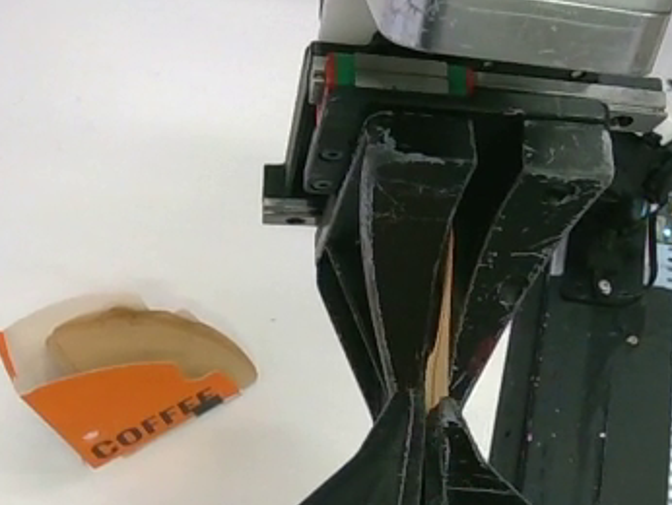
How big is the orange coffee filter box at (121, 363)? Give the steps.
Physical size: about 13.7 cm
Edge pixels: (33, 408), (203, 322)
Size in the image = sqrt((203 - 33)^2 + (408 - 322)^2) = 191 px
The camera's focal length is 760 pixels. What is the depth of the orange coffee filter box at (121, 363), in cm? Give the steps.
Depth = focal length * physical size / size in the image = 760 * 13.7 / 191 = 54.5 cm
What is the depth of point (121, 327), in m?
0.54
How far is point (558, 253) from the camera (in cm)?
68.0
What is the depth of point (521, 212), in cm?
16.8
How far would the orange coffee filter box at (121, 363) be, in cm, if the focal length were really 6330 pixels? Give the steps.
Depth = focal length * physical size / size in the image = 6330 * 13.7 / 191 = 454.0 cm
